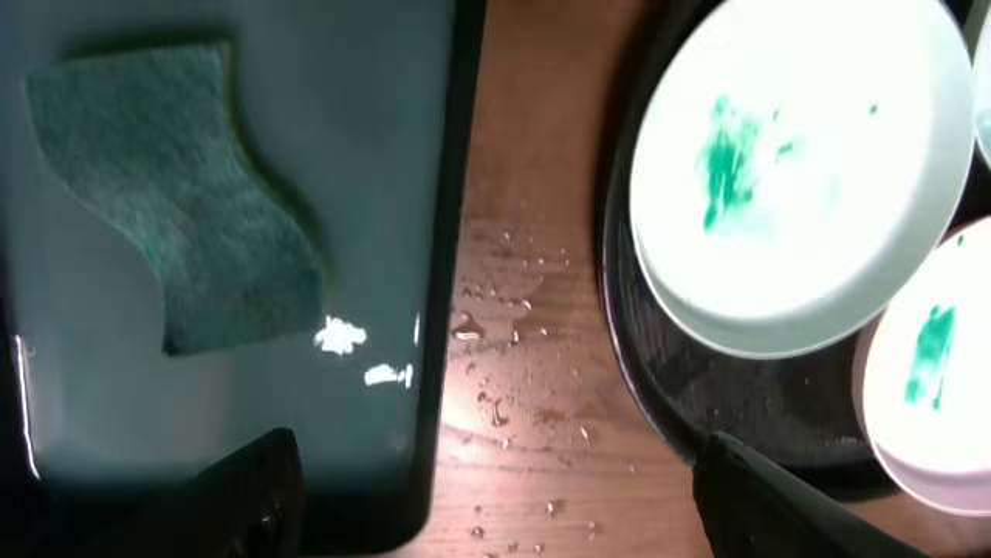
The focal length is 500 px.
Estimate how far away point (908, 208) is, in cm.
26.8
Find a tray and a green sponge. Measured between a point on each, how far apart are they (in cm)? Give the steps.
Tray: pixel (356, 68), depth ≈ 20.5 cm
Green sponge: pixel (146, 157), depth ≈ 17.9 cm
Gap in the image plane ≈ 8.0 cm
Depth gap = 20.5 - 17.9 = 2.6 cm
Distance = √(gap in the image plane² + depth gap²) = √(8.0² + 2.6²) = 8.4 cm
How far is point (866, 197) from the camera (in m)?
0.266
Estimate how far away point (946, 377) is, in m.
0.310
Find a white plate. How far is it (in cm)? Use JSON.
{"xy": [810, 92], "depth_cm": 24.4}
